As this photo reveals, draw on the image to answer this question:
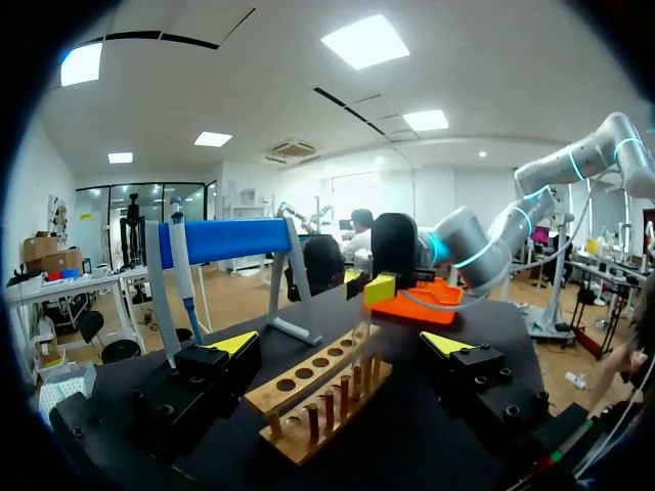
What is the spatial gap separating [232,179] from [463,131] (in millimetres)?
4769

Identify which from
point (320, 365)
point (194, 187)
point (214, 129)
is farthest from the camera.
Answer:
point (194, 187)

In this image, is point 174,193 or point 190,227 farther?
point 174,193

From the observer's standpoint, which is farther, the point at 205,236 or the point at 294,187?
the point at 294,187

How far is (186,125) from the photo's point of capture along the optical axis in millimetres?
2224

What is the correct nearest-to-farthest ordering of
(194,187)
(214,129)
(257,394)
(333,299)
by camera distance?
(257,394), (333,299), (214,129), (194,187)

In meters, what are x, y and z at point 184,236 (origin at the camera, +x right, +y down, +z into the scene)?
(-0.211, -0.027, 0.244)

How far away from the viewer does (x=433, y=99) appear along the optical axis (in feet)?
6.570

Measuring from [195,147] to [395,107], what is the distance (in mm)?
3581

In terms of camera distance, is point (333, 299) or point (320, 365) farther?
point (333, 299)

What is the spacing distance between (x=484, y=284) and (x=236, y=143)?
4321mm

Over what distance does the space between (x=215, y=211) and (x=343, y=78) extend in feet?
13.756

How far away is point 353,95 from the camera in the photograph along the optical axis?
6.993 feet

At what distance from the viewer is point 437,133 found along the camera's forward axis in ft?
9.805

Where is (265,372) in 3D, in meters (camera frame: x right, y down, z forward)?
(-0.131, 0.210, 0.336)

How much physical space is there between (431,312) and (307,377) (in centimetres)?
40.3

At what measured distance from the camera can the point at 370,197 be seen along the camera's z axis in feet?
18.562

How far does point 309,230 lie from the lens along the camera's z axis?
9.905 ft

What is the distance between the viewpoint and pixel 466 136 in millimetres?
2860

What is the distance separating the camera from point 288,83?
1.800 metres

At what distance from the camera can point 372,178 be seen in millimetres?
5560

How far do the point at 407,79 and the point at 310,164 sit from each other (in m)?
3.430

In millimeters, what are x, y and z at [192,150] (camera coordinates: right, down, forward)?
(-2880, -2093, 3222)
